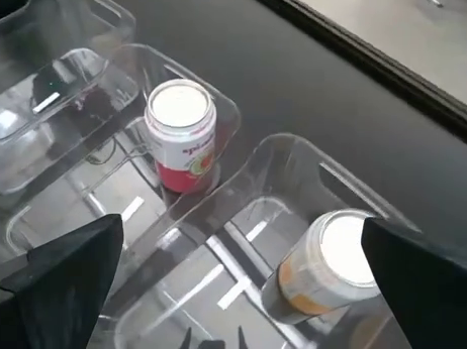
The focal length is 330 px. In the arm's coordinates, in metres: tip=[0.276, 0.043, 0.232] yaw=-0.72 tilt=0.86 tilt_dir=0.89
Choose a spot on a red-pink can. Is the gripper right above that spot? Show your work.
Red-pink can: at (181, 108)
Going straight down, the gripper lands at: (233, 307)
Error right in the image ≈ -0.044 m
Error up in the image ≈ 0.147 m
Image right, in the arm's axes = (cos(yaw), sin(yaw)) = (cos(-0.72), sin(-0.72)) = (0.752, -0.659)
Image up, in the arm's axes = (-sin(yaw), cos(yaw)) = (0.659, 0.752)
Move = error right * image right + error up * image up = -0.044 * (0.752, -0.659) + 0.147 * (0.659, 0.752) = (0.064, 0.140) m
Goal = tip + move = (0.276, 0.043) + (0.064, 0.140) = (0.340, 0.183) m
Distance to move = sqrt(0.064^2 + 0.140^2) = 0.154 m
Lined up (within 0.02 m)? 0.154 >= 0.02, so no
